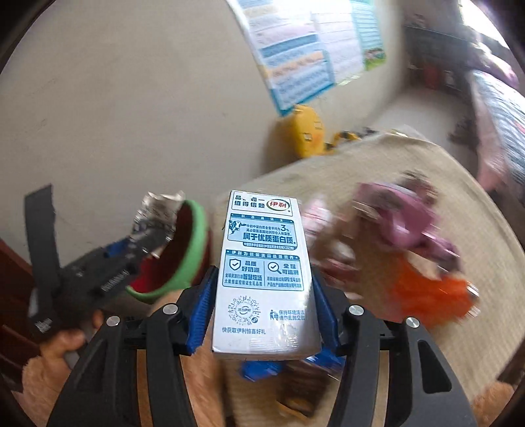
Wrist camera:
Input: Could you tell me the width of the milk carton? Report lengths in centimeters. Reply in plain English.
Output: The milk carton measures 5.0 centimetres across.
